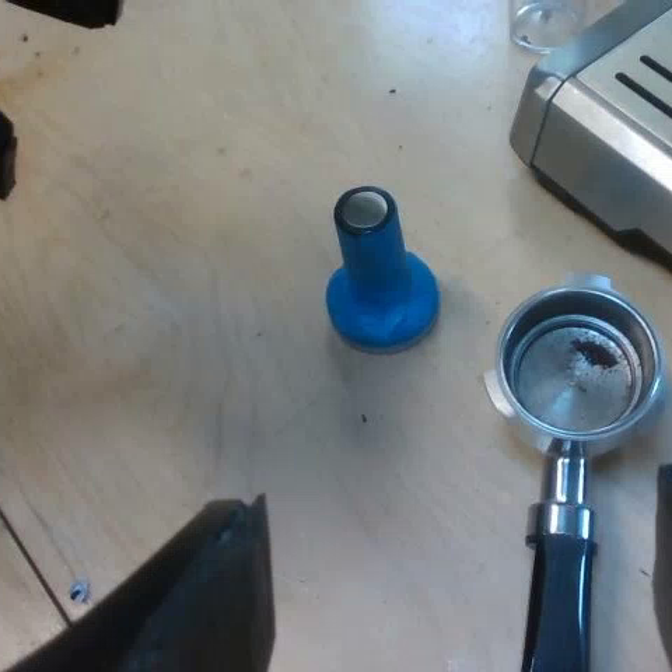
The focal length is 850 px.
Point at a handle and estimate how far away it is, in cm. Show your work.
Location: (557, 640)
Edge pixels: (529, 602), (589, 605)
Size in pixels = √((589 - 529)² + (605 - 602)²) = 60 px
Physical size ≈ 2.1 cm
Distance = focal length × physical size / size in pixels = 850 × 2.1 / 60 = 29.8 cm
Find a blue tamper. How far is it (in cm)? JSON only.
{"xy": [382, 297], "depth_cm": 36.3}
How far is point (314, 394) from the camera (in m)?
0.37
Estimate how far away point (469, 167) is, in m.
0.43
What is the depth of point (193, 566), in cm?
9.3
